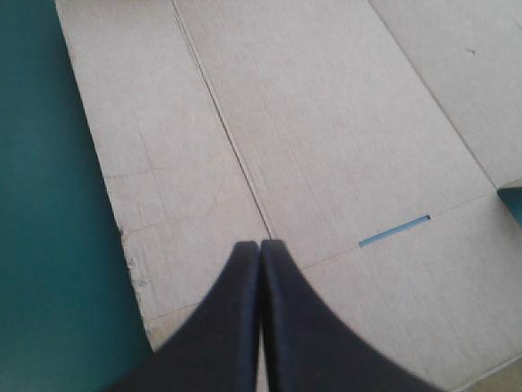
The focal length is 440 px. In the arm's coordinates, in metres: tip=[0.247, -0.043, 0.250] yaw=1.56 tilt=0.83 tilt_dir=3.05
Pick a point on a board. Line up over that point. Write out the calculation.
Board: pixel (330, 125)
Going straight down, the gripper lands at: (235, 333)
Error right in the image: about 0.077 m
Error up in the image: about 0.155 m
Image right, in the arm's axes = (cos(yaw), sin(yaw)) = (cos(1.56), sin(1.56)) = (0.011, 1.000)
Image up, in the arm's axes = (-sin(yaw), cos(yaw)) = (-1.000, 0.011)
Move = error right * image right + error up * image up = 0.077 * (0.011, 1.000) + 0.155 * (-1.000, 0.011) = (-0.154, 0.079) m
New position = tip + move = (0.247, -0.043) + (-0.154, 0.079) = (0.093, 0.036) m
Length of the move = sqrt((-0.154)^2 + 0.079^2) = 0.173 m
Lined up before moving (within 0.02 m)? 0.173 >= 0.02, so no
